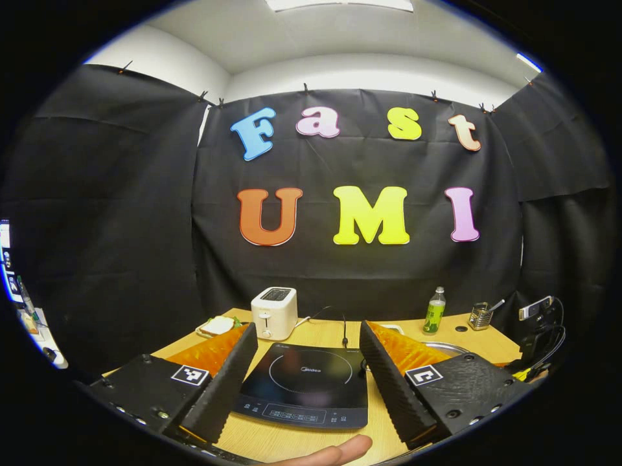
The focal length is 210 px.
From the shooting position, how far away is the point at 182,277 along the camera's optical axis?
81.9 centimetres

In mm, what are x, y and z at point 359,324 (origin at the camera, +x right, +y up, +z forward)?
(182, -394, 699)

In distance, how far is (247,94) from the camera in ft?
3.476

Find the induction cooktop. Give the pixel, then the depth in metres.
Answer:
(306, 388), 0.299 metres

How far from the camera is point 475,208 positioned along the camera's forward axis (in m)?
0.772

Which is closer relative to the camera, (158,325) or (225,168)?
(158,325)

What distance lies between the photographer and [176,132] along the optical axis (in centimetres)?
80.3

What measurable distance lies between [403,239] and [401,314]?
396 millimetres

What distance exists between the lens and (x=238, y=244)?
36.35 inches

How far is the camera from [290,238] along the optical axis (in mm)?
915

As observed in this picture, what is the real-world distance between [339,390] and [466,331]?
54.2 centimetres

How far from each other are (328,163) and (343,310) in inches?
30.58

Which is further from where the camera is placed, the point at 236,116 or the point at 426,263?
the point at 236,116

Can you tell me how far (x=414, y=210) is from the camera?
2.798 ft

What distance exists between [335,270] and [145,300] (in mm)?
868

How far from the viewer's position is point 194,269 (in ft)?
2.901

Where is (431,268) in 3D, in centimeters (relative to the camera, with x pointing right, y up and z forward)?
(54.5, -17.9, 80.9)
